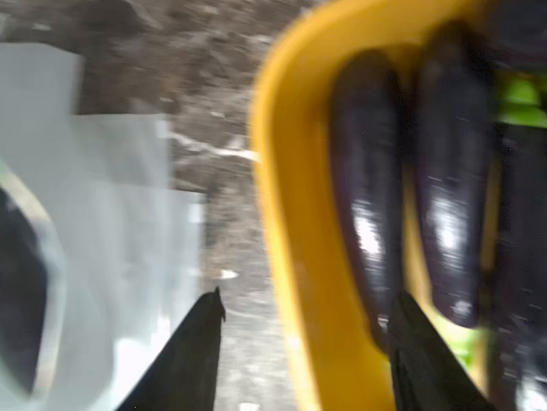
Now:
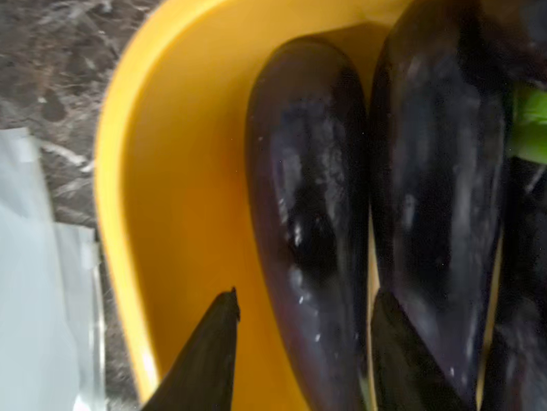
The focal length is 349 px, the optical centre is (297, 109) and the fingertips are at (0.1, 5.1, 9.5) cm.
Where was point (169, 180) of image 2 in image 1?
[289, 140]
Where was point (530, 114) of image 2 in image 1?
[510, 97]
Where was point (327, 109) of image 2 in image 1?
[381, 95]
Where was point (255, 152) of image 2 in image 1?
[336, 124]
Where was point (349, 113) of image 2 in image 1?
[394, 98]
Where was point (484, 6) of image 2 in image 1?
[478, 27]
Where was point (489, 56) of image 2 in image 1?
[481, 60]
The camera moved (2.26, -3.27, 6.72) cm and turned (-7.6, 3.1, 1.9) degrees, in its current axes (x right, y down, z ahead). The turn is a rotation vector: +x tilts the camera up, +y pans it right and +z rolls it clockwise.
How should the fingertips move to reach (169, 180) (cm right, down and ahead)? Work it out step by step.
Match in image 1: (289, 140)
Lens distortion: small
Corrected for the turn = (289, 140) rotated by (7.6, -3.1, -1.9) degrees = (270, 94)
Disparity in x = 270 - 169 = 101 px
Pixels from centre = 270 - 297 = -27 px
Depth = (focal length × move right - pixels from centre × move ahead) / disparity = (349 × 2.26 - (-27) × 6.72) / 101 = (788.74 - (-181.44)) / 101 = 970.18 / 101 = 9.6 cm
Right of the camera ≈ -3.5 cm
Down from the camera ≈ 1.8 cm
From the fingertips = (right, down, depth) - fingertips = (-3.5, 1.8, 9.6) - (0.1, 5.1, 9.5) = (-3.6, -3.3, 0.1) cm
Between the fingers? no
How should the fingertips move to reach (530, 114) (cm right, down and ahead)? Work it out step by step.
Match in image 1: (510, 97)
Lens distortion: small
Corrected for the turn = (510, 97) rotated by (7.6, -3.1, -1.9) degrees = (486, 45)
Disparity in y = 45 - 114 = -69 px
Pixels from centre = 45 - 109 = -64 px
Depth = (focal length × move down - pixels from centre × move ahead) / disparity = (349 × (-3.27) - (-64) × 6.72) / (-69) = (-1141.23 - (-430.08)) / (-69) = -711.15 / (-69) = 10.3 cm
Right of the camera = (x - centre x) × depth / focal length = (530 - 297) × 10.3 / 349 = 6.9 cm
Down from the camera = (y - centre y) × depth / focal length = (114 - 109) × 10.3 / 349 = 0.1 cm
From the fingertips = (right, down, depth) - fingertips = (6.9, 0.1, 10.3) - (0.1, 5.1, 9.5) = (6.8, -5.0, 0.8) cm
Between the fingers? no
